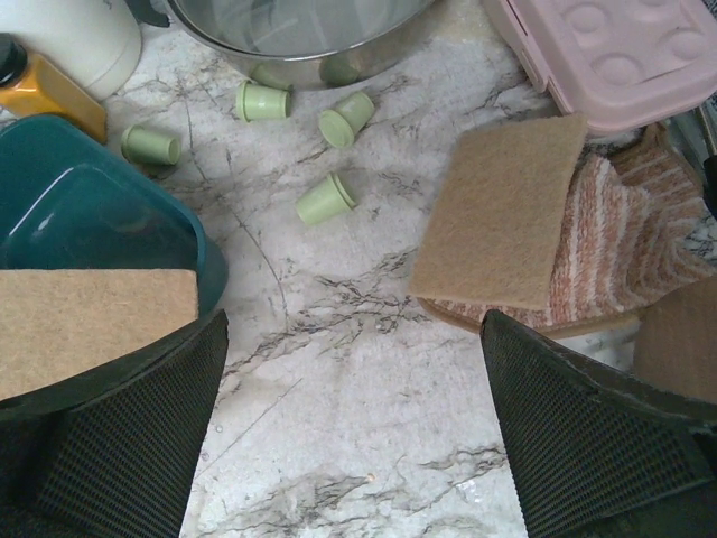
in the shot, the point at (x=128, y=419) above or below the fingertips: below
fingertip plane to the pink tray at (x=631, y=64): 0.217 m
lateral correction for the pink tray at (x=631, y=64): right
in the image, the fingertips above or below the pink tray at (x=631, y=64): below
